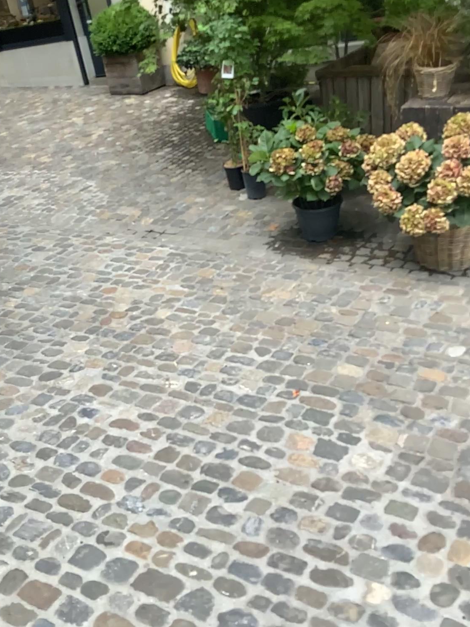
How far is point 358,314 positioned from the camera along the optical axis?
3.20 m

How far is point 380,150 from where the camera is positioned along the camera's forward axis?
134 inches

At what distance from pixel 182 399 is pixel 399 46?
2.42 metres

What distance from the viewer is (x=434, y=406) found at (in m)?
2.51

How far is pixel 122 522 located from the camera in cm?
216

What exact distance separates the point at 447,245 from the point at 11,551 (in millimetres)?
2446

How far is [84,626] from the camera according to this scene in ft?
6.01

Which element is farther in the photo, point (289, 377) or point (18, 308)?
point (18, 308)

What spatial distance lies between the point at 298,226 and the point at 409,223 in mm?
949

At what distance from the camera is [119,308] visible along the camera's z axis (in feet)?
11.8

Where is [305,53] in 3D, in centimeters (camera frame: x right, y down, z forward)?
(49, -183, 464)

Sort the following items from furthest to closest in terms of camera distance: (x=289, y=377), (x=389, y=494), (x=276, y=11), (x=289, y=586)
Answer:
(x=276, y=11)
(x=289, y=377)
(x=389, y=494)
(x=289, y=586)

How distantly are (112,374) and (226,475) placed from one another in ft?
2.97

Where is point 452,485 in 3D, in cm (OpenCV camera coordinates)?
(69, 54, 214)

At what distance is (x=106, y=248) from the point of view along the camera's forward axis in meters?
4.42

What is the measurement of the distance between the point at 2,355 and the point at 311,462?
1742 mm

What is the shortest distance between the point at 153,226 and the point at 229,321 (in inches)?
64.6

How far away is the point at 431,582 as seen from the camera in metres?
1.82

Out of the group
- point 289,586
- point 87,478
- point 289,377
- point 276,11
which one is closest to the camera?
point 289,586

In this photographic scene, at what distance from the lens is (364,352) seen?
9.48ft

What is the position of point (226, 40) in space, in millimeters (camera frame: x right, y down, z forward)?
(-61, -1938, 4694)

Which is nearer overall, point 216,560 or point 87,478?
point 216,560

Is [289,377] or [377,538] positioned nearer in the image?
[377,538]
